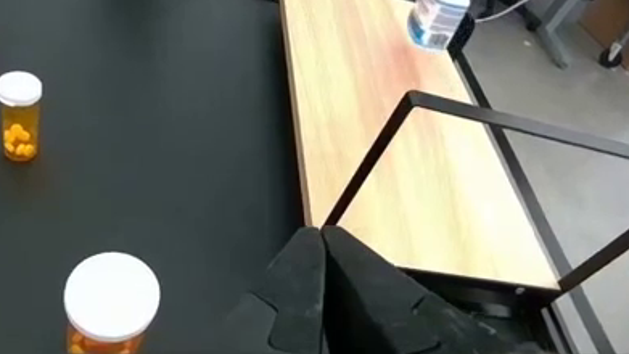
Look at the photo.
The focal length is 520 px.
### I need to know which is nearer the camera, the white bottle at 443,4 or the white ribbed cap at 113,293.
The white ribbed cap.

